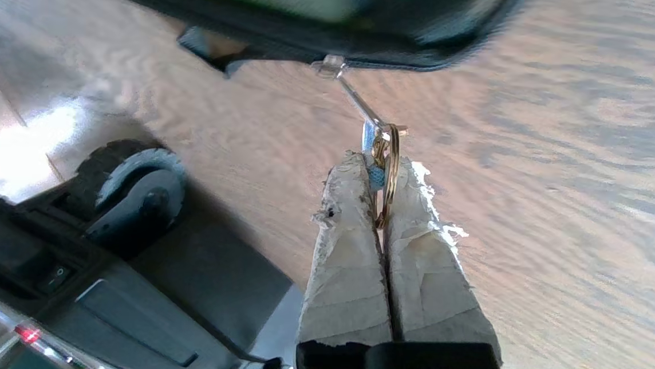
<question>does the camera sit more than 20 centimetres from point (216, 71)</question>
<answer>yes</answer>
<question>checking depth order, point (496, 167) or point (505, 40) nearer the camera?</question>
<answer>point (505, 40)</answer>
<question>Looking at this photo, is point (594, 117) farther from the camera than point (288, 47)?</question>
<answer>no</answer>
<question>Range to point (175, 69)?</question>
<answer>41.6 centimetres</answer>
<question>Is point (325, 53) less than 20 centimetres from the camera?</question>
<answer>no</answer>
